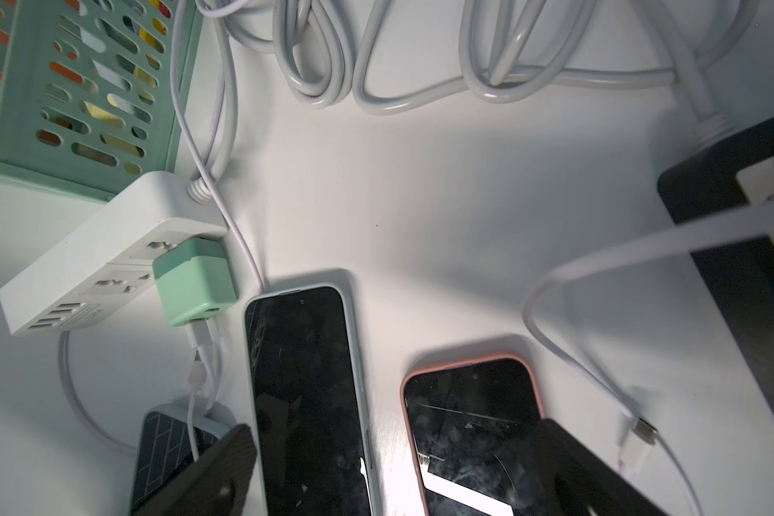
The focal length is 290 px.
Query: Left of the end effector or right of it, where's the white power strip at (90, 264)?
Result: left
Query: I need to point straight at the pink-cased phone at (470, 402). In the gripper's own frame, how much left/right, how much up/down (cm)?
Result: 4.6 cm to the right, 4.6 cm down
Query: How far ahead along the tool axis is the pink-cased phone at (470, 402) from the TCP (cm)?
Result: 4.9 cm
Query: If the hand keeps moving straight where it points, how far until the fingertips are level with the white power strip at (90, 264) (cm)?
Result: 9.8 cm
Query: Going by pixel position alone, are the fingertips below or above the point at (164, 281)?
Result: below
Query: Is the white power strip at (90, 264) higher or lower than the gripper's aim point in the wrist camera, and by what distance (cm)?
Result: 0.8 cm up
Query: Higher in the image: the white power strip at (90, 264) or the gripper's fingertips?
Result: the white power strip at (90, 264)
